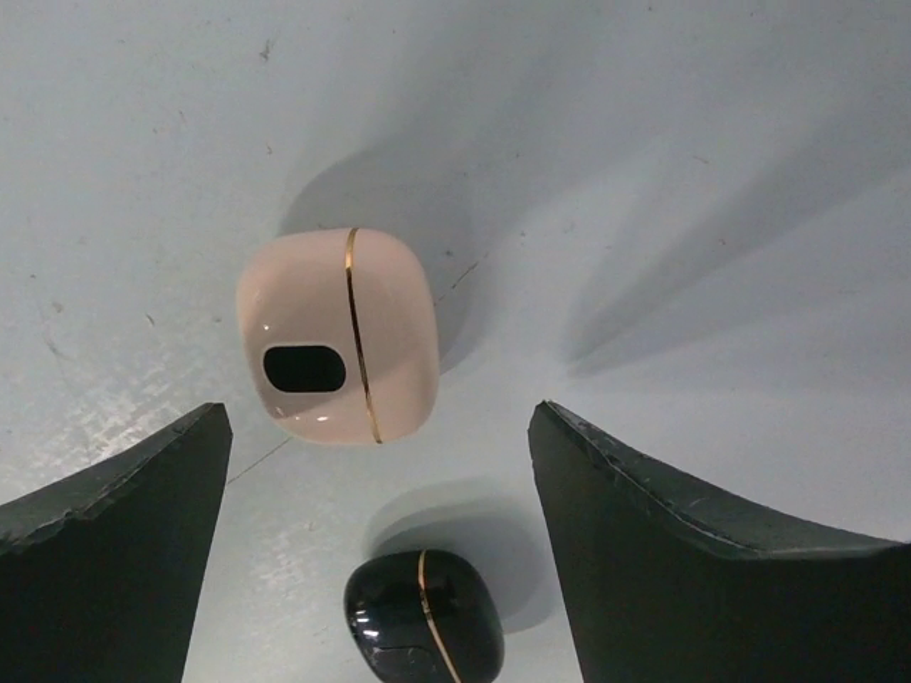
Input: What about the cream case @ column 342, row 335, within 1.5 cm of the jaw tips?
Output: No
